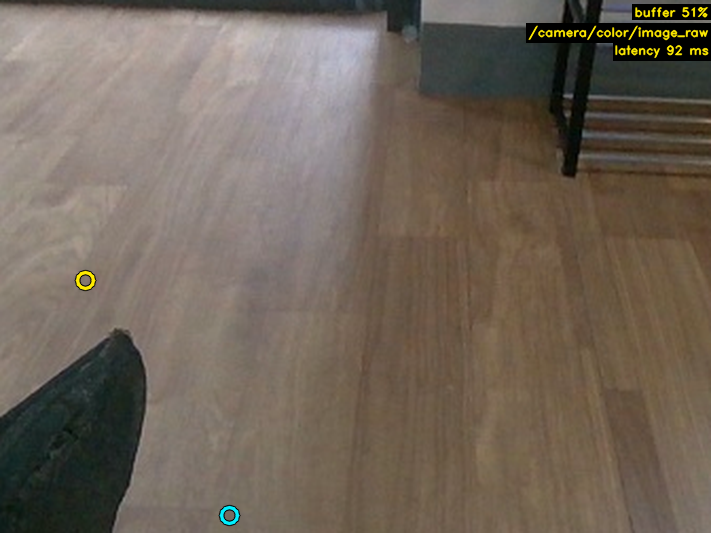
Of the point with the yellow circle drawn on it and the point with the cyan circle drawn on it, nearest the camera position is the point with the cyan circle drawn on it.
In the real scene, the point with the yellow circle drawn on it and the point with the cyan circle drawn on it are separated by 0.34 m, point to point.
